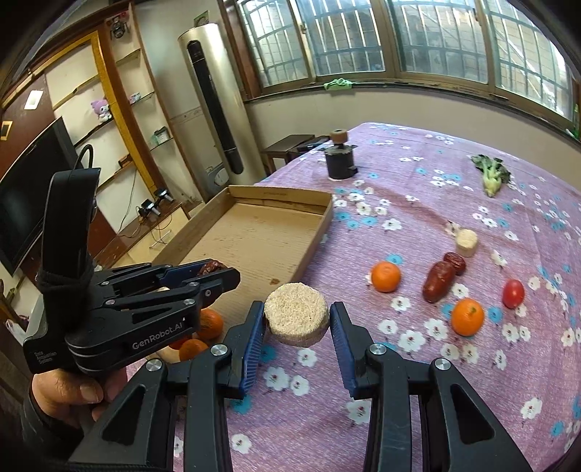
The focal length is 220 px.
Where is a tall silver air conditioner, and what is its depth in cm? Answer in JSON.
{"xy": [220, 112], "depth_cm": 151.6}
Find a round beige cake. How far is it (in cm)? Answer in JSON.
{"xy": [295, 310], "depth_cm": 10.8}
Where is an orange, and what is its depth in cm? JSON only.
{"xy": [467, 318], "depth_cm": 15.2}
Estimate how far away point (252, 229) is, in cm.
34.5
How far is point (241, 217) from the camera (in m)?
0.375
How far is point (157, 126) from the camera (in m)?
1.461
